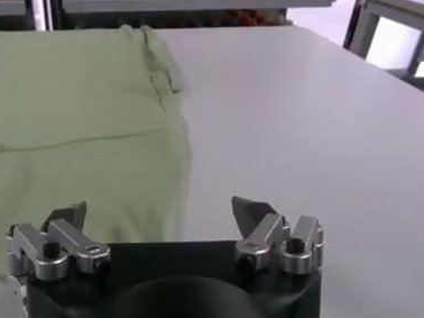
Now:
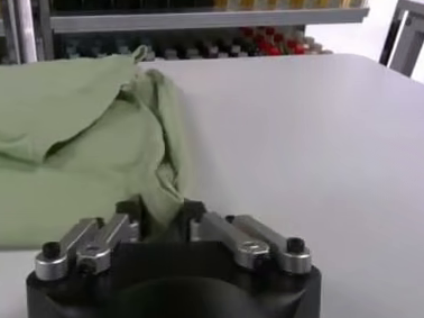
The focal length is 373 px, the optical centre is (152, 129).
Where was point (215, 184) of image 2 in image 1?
[182, 93]
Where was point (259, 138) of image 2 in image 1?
[214, 72]
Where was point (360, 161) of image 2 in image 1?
[276, 84]
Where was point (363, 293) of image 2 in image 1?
[253, 135]
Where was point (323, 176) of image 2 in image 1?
[249, 91]
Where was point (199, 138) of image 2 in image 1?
[175, 72]
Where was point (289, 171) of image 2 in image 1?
[229, 88]
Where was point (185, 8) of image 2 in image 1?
out of view
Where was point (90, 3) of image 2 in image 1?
out of view
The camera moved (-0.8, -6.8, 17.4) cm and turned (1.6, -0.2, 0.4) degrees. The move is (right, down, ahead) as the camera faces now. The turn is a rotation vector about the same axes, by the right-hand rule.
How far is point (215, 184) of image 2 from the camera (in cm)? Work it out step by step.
Match in image 1: (182, 93)
Lens distortion: small
Corrected for the turn = (182, 93) rotated by (-1.6, 0.2, -0.4) degrees = (183, 103)
Disparity in y = 103 - 184 = -81 px
Pixels from centre = 103 - 129 = -26 px
Depth = (focal length · move down - pixels from centre · move ahead) / disparity = (373 · (-6.8) - (-26) · 17.4) / (-81) = (-2536.4 - (-452.4)) / (-81) = -2084 / (-81) = 25.7 cm
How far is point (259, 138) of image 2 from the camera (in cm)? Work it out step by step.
Match in image 1: (214, 72)
Lens distortion: small
Corrected for the turn = (214, 72) rotated by (-1.6, 0.2, -0.4) degrees = (215, 82)
Disparity in y = 82 - 138 = -56 px
Pixels from centre = 82 - 129 = -47 px
Depth = (focal length · move down - pixels from centre · move ahead) / disparity = (373 · (-6.8) - (-47) · 17.4) / (-56) = (-2536.4 - (-817.8)) / (-56) = -1718.6 / (-56) = 30.7 cm
